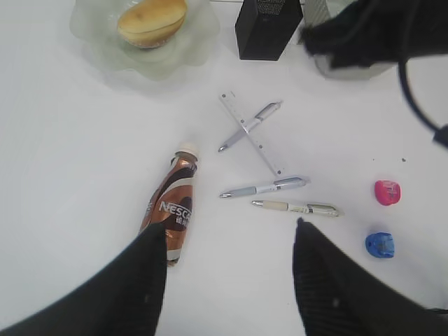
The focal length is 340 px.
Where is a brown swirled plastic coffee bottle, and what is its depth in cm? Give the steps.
Pixel: (170, 206)
Edge pixels: (151, 197), (192, 208)
Apparent span = sqrt((192 - 151)^2 + (208 - 197)^2) = 42 px
Actual span ≈ 5.4 cm
Distance from the camera = focal length * actual span / apparent span = 340 * 5.4 / 42 = 43.7 cm
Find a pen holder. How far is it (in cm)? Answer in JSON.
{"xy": [267, 24], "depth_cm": 52.4}
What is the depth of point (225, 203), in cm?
50.7
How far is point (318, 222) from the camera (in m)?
0.530
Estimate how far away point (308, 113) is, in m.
0.595
